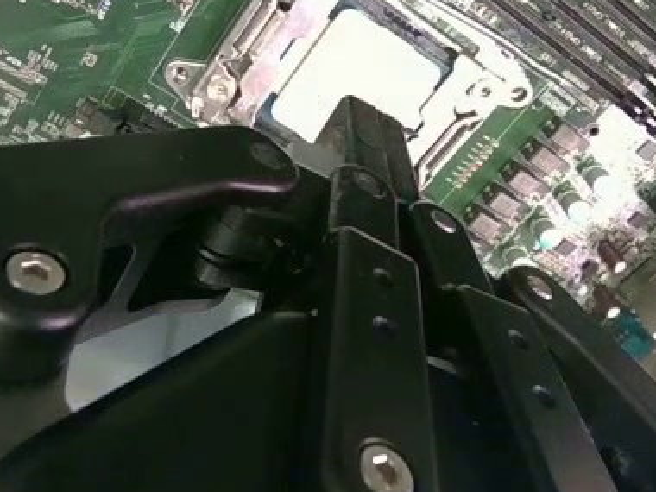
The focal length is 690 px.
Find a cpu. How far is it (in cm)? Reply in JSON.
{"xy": [353, 66], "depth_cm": 21.1}
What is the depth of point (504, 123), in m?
0.232
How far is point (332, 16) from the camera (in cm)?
20.5
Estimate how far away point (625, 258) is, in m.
0.259
